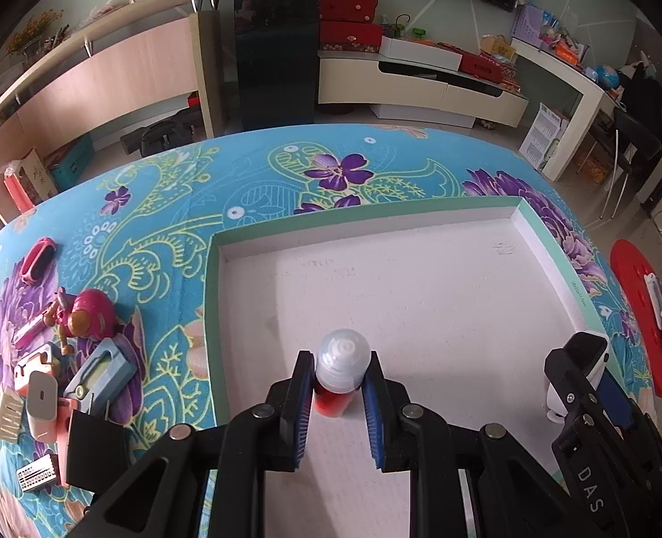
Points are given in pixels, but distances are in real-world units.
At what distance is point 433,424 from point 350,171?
0.245 metres

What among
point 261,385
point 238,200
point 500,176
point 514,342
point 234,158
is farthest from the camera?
point 500,176

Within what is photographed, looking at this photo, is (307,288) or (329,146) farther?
(329,146)

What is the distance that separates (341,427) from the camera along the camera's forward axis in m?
0.138

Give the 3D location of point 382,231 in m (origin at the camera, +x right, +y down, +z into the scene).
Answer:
(0.042, -0.030, 0.220)

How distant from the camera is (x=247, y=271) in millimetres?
194

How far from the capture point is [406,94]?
110.5 cm

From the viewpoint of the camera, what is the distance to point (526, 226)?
0.758 feet

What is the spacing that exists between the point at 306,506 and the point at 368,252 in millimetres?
182

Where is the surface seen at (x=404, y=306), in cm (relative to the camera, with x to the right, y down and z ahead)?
(5.1, 2.6, 18.5)

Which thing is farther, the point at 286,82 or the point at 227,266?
the point at 286,82

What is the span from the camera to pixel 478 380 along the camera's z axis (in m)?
0.154

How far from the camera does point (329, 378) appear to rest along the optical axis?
0.297 ft

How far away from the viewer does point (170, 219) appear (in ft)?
0.718

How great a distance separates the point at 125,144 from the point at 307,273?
1246mm

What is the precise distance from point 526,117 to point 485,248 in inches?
81.13

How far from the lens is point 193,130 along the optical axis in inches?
42.03

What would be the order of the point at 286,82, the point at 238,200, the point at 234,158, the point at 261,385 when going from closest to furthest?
the point at 261,385, the point at 238,200, the point at 234,158, the point at 286,82

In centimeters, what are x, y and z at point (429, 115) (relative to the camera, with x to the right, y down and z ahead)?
(53.2, -84.8, 126.6)

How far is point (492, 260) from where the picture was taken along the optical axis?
0.214 meters

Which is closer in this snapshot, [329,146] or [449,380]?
[449,380]

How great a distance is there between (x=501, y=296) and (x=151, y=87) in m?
1.485

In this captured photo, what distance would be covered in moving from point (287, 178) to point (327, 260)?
0.338 ft
